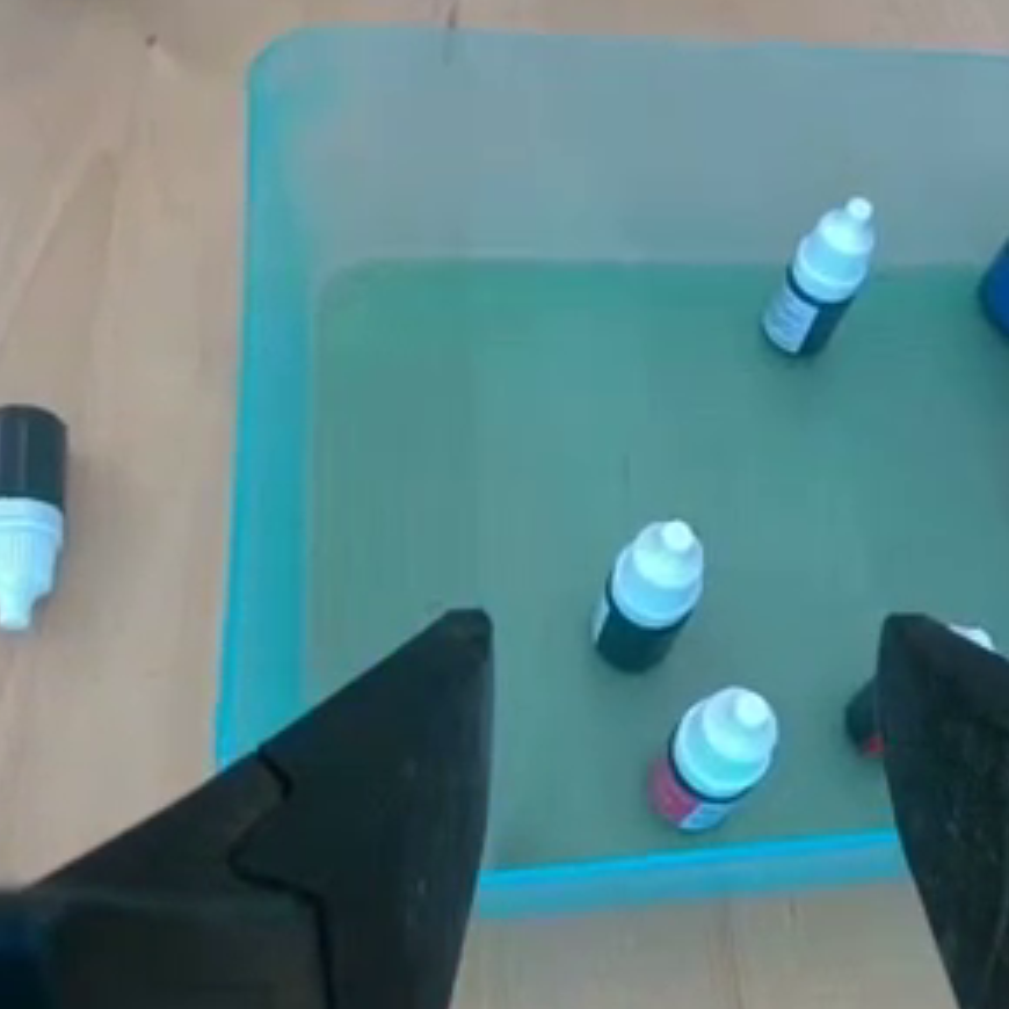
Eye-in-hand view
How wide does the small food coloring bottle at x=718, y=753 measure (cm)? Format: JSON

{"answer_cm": 1.7}

